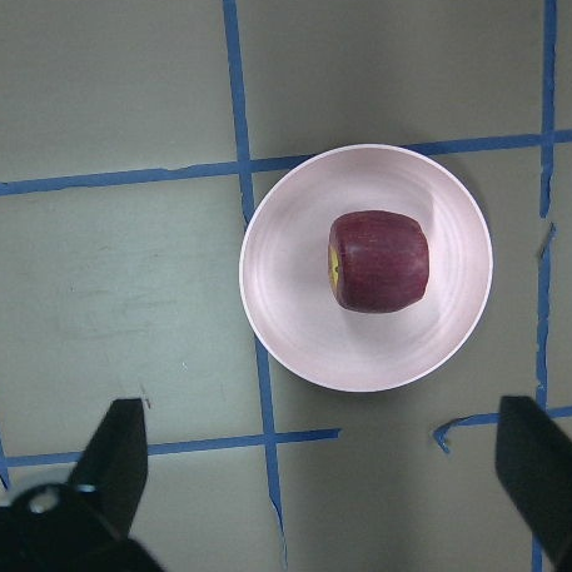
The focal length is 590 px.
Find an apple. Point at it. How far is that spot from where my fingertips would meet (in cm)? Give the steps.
Where the fingertips would meet: pixel (320, 411), depth ≈ 15.9 cm
Apple: pixel (378, 263), depth ≈ 39.8 cm
Ahead = object depth - fingertip depth = 39.8 - 15.9 = 23.9 cm
Right of the fingertips ≈ 5.7 cm
Down from the fingertips ≈ -4.3 cm
Straight-line distance = √(ahead² + right² + down²) = √(23.9² + 5.7² + (-4.3)²) = 24.9 cm
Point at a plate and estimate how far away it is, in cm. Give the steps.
Position in the image: (288, 311)
Opposite edges: (239, 268), (492, 268)
Span in the image = 492 - 239 = 253 px
Real span ≈ 19.7 cm
Depth = focal length × real span / span in the image = 590 × 19.7 / 253 = 45.9 cm
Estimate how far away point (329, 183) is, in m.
0.457
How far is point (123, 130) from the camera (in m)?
0.455
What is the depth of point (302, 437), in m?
0.518
